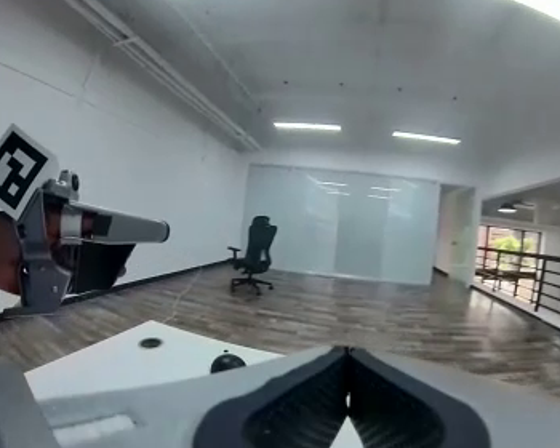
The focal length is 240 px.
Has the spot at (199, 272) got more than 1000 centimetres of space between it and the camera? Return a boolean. False
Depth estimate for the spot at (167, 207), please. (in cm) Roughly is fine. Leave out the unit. 376
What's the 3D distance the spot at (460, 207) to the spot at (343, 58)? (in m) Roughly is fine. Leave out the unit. 4.04
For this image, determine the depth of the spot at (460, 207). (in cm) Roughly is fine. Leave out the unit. 449
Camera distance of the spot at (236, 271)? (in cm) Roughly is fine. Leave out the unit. 475
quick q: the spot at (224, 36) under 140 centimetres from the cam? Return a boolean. False
